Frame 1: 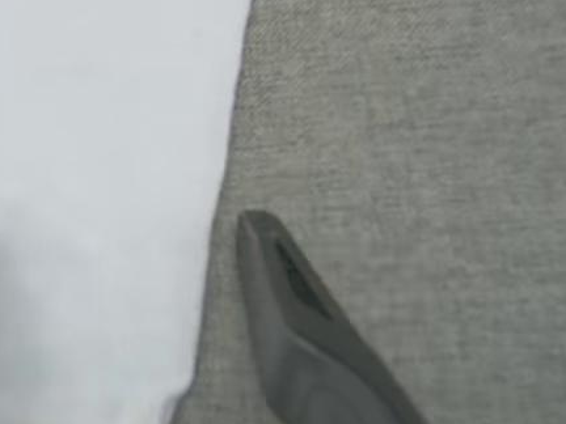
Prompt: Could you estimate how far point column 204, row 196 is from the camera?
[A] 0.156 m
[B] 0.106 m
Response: B

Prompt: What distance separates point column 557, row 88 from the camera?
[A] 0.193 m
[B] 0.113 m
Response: B

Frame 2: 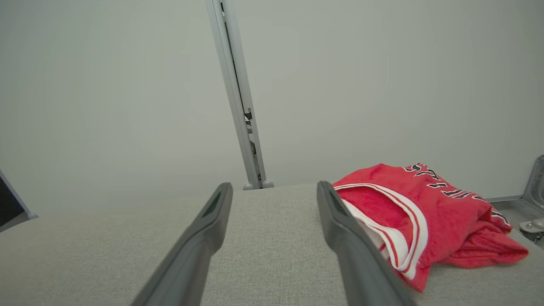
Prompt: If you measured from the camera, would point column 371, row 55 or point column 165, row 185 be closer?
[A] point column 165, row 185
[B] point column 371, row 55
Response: B

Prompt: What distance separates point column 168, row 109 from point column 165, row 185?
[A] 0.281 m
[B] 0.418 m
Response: A

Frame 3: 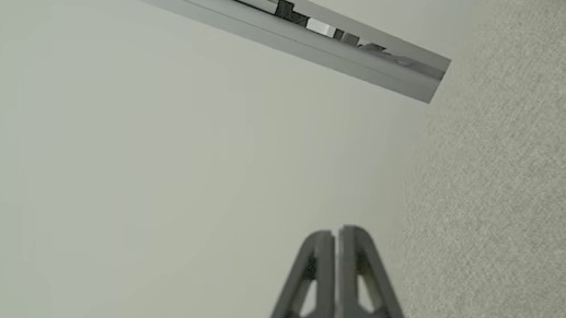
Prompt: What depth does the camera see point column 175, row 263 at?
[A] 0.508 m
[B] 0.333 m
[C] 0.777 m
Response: C

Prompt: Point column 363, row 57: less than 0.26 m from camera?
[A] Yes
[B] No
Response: B

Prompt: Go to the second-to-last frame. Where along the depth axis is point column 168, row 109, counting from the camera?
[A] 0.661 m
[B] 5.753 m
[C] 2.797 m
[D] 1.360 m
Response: A

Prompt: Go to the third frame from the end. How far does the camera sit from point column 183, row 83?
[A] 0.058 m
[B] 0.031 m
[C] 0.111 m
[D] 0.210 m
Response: C

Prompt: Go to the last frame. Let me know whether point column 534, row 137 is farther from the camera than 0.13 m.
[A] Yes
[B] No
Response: A

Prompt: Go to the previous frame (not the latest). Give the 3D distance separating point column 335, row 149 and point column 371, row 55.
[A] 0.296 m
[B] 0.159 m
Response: A

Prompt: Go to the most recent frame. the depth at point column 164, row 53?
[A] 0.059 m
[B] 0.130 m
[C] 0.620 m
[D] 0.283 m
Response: C

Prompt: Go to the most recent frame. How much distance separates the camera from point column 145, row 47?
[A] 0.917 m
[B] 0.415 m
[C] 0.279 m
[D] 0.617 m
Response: D

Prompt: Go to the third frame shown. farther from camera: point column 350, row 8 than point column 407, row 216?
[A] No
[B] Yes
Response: B

